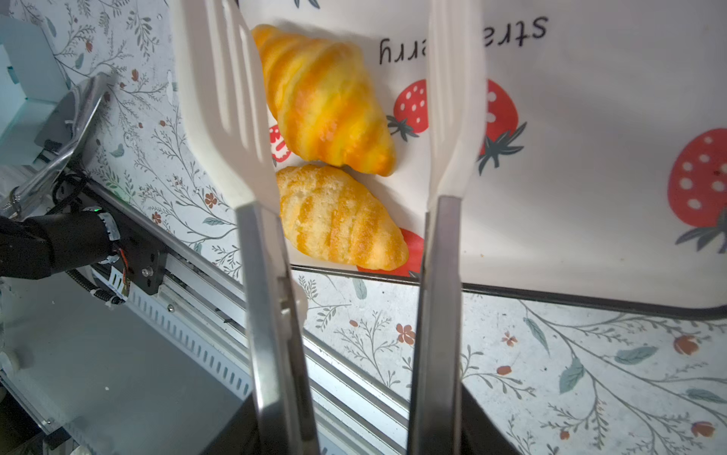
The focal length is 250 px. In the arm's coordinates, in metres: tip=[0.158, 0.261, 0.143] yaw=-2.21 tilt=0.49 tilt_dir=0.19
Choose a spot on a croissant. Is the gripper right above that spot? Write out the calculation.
Croissant: at (326, 111)
Spot straight below the gripper: (411, 269)
Gap right in the picture ≈ -0.050 m
Gap up in the picture ≈ 0.106 m
Picture right, in the arm's axes = (cos(yaw), sin(yaw)) = (cos(-2.21), sin(-2.21)) = (-0.597, -0.803)
Picture up, in the arm's axes = (-sin(yaw), cos(yaw)) = (0.803, -0.597)
Move = gap right · picture right + gap up · picture up = -0.050 · (-0.597, -0.803) + 0.106 · (0.803, -0.597) = (0.115, -0.023) m
Target = tip + move = (0.158, 0.261) + (0.115, -0.023) = (0.273, 0.238) m
Distance to move = √(0.115² + (-0.023)²) = 0.117 m
Lined up (within 0.02 m)? 0.117 ≥ 0.02, so no
